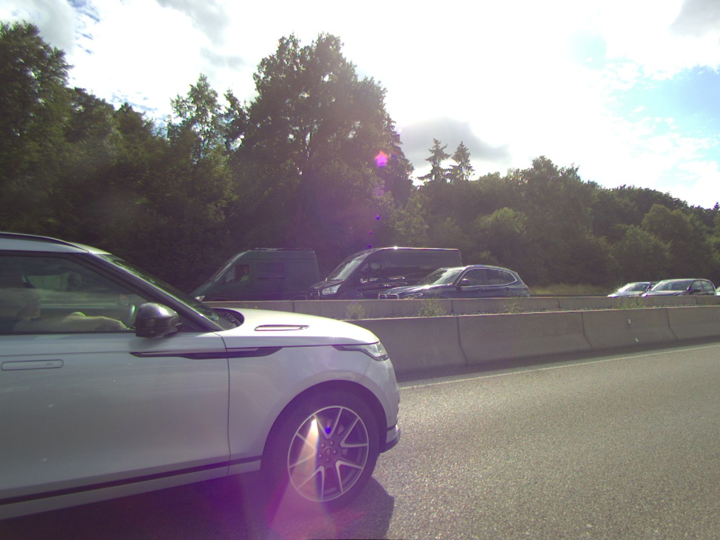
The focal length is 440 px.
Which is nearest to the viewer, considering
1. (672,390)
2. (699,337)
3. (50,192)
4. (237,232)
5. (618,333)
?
(672,390)

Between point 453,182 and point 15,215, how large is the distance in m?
59.3

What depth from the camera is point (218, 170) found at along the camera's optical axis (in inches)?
1748

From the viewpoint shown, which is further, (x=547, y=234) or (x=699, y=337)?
(x=547, y=234)

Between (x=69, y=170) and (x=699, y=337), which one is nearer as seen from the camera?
(x=699, y=337)

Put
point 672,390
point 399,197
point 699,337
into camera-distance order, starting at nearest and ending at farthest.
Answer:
point 672,390 < point 699,337 < point 399,197

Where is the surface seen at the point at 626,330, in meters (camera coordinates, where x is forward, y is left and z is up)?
(10.22, -6.15, -1.34)

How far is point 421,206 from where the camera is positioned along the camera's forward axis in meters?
69.8

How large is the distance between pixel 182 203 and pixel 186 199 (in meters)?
2.25

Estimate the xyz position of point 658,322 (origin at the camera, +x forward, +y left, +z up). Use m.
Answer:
(10.93, -7.38, -1.25)

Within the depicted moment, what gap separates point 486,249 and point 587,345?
50.6 m

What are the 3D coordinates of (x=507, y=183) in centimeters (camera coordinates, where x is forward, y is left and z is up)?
(7975, -2655, 1499)

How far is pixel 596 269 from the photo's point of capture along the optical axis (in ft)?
246

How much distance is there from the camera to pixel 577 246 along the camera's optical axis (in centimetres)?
7551

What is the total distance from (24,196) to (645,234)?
232ft

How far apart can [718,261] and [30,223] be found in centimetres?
9259

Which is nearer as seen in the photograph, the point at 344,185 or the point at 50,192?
the point at 50,192

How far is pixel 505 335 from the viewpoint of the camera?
826 cm

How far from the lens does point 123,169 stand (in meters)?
41.0

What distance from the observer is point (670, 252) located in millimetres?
67377

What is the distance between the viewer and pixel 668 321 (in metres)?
11.3

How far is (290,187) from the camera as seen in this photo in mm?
42748

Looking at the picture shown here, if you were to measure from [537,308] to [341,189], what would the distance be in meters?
32.5
